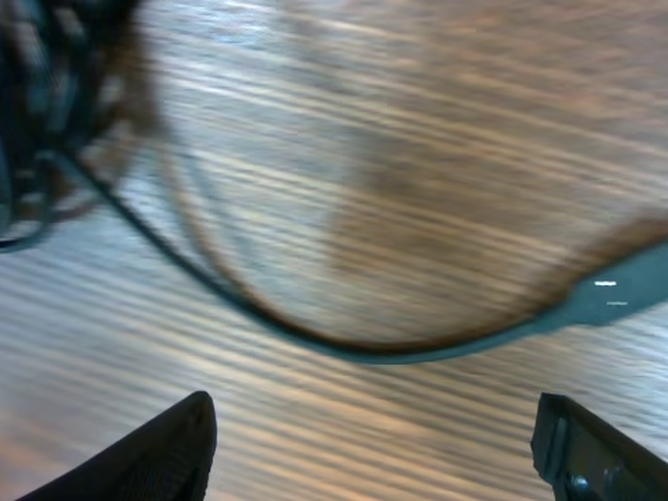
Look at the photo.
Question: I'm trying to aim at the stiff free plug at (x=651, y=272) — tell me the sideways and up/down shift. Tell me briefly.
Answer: Just 56 mm right and 28 mm up.

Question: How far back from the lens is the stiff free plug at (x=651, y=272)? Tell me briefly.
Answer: About 93 mm.

